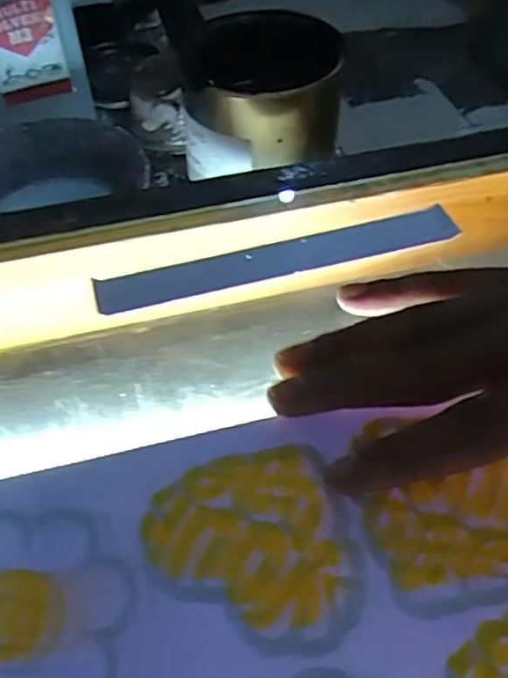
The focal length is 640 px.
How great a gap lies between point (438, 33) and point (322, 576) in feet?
8.584

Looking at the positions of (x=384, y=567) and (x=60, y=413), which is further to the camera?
(x=60, y=413)

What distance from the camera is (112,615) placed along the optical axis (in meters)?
0.185

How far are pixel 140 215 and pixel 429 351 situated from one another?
149mm

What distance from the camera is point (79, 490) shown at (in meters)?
0.206

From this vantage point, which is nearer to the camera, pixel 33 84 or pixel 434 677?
pixel 434 677

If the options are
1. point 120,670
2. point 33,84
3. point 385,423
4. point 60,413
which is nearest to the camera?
point 120,670

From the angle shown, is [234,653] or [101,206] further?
[101,206]

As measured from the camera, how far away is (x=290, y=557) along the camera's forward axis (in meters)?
0.196

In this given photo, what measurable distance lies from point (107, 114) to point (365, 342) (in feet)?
1.598

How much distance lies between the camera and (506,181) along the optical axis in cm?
33.1

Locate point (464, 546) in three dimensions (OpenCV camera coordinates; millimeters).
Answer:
(65, 64, 201)

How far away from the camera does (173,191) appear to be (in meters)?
0.310

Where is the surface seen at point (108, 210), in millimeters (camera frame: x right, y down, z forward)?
(-69, -61, 301)

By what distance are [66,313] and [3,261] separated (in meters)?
0.048

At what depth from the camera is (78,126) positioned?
0.501 m

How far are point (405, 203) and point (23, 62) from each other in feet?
1.216

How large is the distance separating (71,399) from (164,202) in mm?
146

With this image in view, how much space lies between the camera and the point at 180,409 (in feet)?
1.261

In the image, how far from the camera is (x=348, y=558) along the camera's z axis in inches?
7.77

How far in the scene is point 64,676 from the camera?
17.4cm

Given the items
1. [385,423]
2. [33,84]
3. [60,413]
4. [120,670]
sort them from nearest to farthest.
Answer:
[120,670] → [385,423] → [60,413] → [33,84]

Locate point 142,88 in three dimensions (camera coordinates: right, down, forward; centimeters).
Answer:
(-10.6, -23.6, 59.8)
